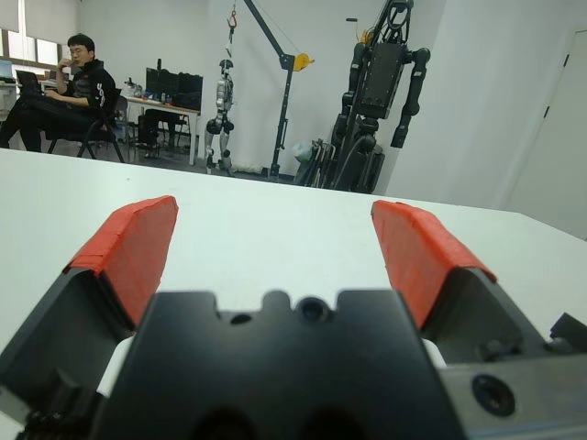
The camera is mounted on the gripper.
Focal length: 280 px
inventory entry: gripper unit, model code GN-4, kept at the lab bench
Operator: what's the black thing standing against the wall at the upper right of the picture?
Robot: a black humanoid robot
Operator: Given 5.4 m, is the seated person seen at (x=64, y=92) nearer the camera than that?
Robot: yes
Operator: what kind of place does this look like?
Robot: a robotics lab or office
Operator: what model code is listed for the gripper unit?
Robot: the model code listed is GN-4.
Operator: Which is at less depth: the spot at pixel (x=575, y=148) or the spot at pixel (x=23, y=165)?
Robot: the spot at pixel (x=23, y=165)
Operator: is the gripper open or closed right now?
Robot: the gripper is open, with its red-padded fingers spread apart.
